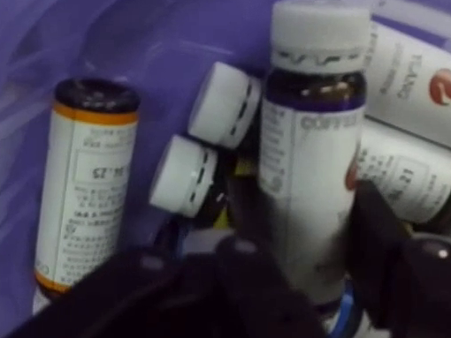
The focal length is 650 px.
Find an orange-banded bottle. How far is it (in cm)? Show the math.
Location: (87, 189)
Endpoints: (43, 185), (125, 195)
Size in the image = √((125 - 43)² + (195 - 185)²) = 83 px
True size ≈ 2.3 cm
Depth = focal length × true size / size in the image = 650 × 2.3 / 83 = 18.0 cm
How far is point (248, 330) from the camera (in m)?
0.10
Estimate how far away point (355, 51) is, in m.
0.14
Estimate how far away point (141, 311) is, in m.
0.11
